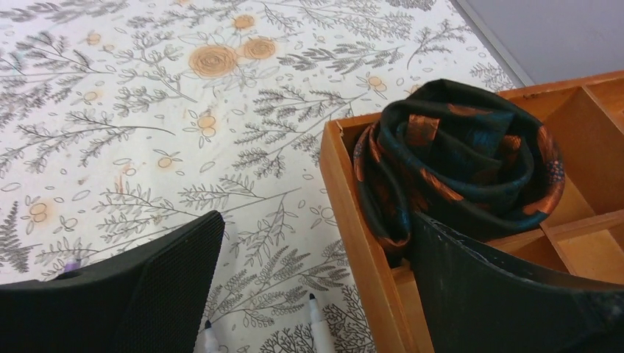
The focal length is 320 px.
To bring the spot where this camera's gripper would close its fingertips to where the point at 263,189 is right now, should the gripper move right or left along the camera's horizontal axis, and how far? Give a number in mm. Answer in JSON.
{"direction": "left", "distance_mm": 33}

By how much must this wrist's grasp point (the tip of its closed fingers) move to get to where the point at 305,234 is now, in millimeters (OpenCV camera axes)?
(-5, 15, 48)

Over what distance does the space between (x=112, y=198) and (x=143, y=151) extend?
0.038 metres

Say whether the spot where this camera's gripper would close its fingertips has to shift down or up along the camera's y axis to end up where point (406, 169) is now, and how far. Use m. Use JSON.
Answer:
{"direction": "up", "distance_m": 0.023}

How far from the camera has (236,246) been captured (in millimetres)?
191

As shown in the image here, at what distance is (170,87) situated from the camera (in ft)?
0.813

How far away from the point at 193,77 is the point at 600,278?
12.22 inches

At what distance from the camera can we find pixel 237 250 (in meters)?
0.190

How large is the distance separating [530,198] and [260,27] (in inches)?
10.04

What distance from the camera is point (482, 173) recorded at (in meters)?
0.153

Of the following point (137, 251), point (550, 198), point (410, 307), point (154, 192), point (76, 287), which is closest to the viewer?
point (76, 287)

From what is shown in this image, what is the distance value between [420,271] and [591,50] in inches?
11.30

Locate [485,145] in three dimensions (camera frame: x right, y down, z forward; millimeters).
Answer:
(83, -17, 154)

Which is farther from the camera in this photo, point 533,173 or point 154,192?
point 154,192

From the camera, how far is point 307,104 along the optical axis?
24.7 centimetres

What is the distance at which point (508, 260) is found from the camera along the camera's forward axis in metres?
0.088

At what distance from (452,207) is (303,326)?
0.331 feet

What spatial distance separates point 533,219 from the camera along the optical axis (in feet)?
0.423

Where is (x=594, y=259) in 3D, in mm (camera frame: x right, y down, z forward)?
(173, 49, 195)

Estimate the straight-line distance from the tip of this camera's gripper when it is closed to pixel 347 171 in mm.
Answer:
32

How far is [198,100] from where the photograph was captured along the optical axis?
243 millimetres

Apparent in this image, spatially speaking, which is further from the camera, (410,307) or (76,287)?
(410,307)

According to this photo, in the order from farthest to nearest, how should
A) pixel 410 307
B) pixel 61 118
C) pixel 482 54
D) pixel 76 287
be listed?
pixel 482 54
pixel 61 118
pixel 410 307
pixel 76 287

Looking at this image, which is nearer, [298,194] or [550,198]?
[550,198]

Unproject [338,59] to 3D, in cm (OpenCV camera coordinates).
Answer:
(2.1, -10.4, 27.3)

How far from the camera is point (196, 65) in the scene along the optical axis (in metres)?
0.261

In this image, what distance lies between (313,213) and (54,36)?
0.898 feet
